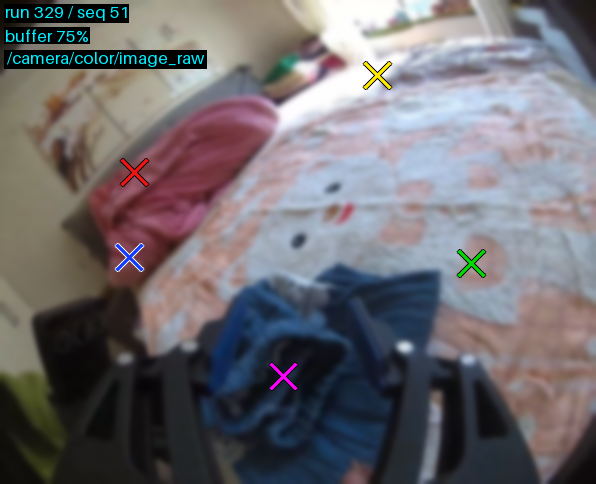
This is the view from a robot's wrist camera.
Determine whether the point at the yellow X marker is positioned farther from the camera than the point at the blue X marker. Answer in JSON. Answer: {"value": true}
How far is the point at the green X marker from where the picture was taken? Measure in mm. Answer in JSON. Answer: {"value_mm": 157}
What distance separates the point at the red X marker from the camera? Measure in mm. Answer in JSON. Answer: {"value_mm": 821}
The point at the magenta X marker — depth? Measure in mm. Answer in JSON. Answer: {"value_mm": 124}
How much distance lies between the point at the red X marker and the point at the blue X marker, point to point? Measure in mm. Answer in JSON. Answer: {"value_mm": 431}
